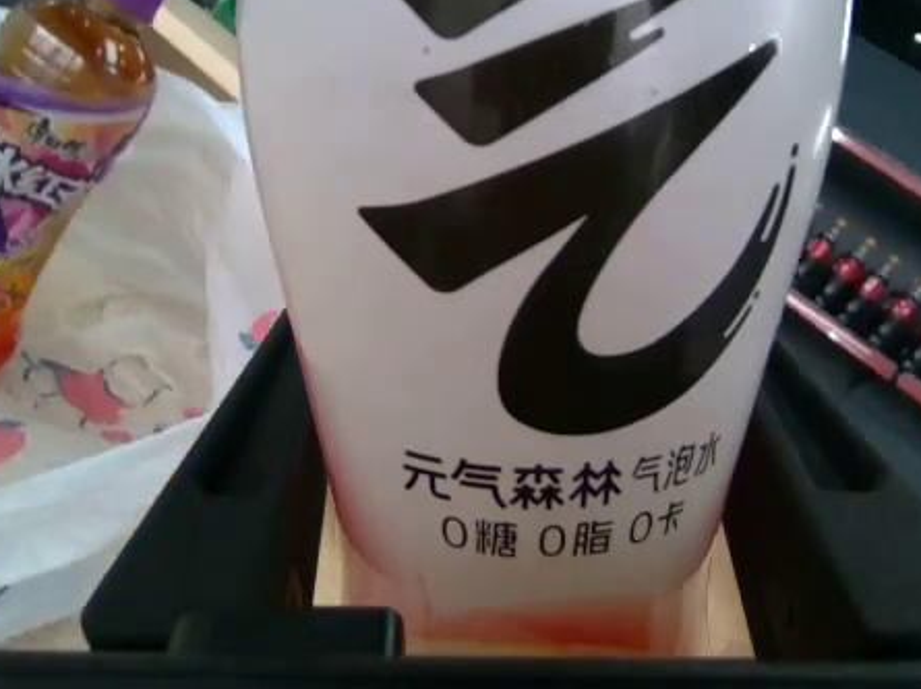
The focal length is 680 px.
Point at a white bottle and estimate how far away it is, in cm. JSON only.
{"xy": [543, 110], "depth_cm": 5.5}
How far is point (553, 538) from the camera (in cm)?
7.6
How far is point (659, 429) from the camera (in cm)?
7.2
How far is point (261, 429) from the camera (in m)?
0.090
